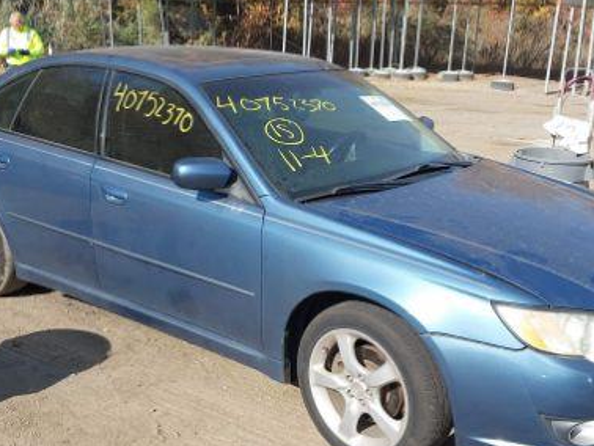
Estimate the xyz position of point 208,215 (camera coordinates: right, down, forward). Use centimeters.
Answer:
(-41, -3, 376)

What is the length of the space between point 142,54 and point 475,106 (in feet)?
51.9

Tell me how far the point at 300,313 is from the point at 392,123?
4.75 ft

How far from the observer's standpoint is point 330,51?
2693cm

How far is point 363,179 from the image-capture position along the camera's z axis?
393cm

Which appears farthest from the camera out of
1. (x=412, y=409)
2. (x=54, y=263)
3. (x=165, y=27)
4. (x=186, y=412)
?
(x=165, y=27)

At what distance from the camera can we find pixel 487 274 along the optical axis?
3.10 meters

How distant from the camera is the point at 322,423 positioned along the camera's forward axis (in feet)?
11.5

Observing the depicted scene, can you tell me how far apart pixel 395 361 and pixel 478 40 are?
2878 cm

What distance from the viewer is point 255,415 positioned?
3820mm

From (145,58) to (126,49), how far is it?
42 cm

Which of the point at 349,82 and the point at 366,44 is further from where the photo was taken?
the point at 366,44

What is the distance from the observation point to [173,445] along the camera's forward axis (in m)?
3.53

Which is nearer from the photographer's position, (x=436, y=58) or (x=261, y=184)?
(x=261, y=184)

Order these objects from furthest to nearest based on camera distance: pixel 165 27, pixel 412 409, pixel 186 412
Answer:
pixel 165 27
pixel 186 412
pixel 412 409

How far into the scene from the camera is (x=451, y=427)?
3199 millimetres

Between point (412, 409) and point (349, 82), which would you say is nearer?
point (412, 409)

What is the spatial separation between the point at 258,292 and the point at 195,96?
104cm

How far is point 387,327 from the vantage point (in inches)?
125

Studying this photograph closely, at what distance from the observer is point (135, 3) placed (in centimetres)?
2902

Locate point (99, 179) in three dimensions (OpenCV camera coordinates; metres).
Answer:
(-1.02, -0.22, 4.22)

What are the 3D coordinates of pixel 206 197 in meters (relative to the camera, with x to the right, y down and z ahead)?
(-0.42, -0.12, 3.79)

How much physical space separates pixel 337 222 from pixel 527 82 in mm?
24745
